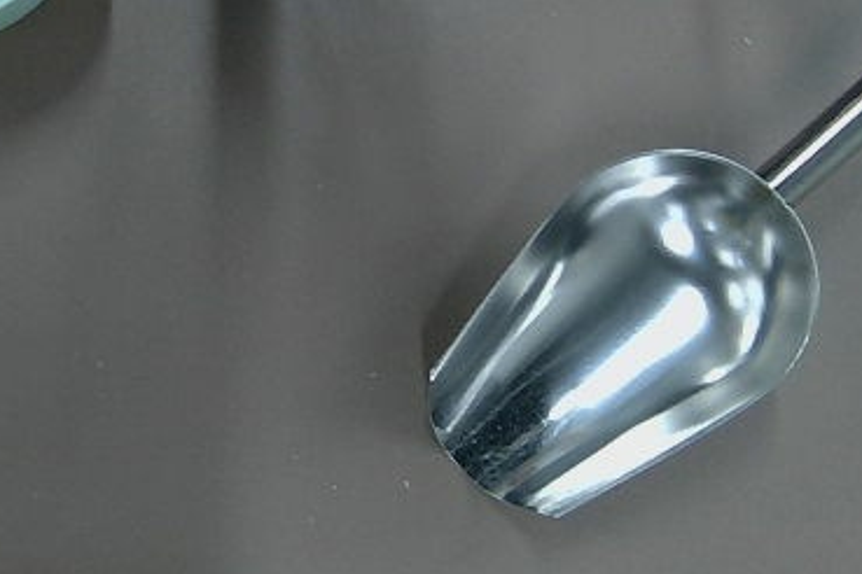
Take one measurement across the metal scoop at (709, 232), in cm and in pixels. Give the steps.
Actual size ≈ 8.9 cm
Opposite edges: (660, 151), (791, 367)
Apparent size = √((791 - 660)² + (367 - 151)²) = 253 px
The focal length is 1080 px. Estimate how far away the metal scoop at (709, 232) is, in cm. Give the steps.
Depth = focal length · actual size / apparent size = 1080 · 8.9 / 253 = 38.0 cm
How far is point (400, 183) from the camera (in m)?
0.43
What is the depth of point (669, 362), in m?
0.39
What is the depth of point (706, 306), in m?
0.40
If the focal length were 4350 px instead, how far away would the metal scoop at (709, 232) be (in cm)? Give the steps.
Depth = focal length · actual size / apparent size = 4350 · 8.9 / 253 = 153.0 cm
